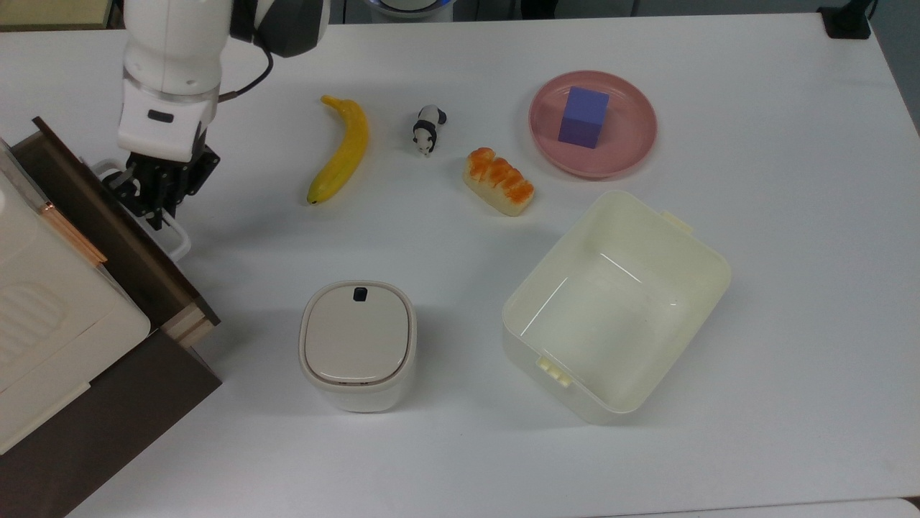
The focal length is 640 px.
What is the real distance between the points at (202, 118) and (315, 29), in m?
0.143
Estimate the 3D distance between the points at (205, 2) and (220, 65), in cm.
9.1
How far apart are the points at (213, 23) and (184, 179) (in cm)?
22.8
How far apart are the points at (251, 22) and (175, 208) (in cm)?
25.7
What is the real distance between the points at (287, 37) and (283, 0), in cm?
3.6
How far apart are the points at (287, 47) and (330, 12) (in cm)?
5.8
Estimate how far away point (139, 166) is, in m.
0.665
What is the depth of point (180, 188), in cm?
73.0
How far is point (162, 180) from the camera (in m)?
0.691
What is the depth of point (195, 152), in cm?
67.2
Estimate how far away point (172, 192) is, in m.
0.748
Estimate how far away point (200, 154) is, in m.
0.684
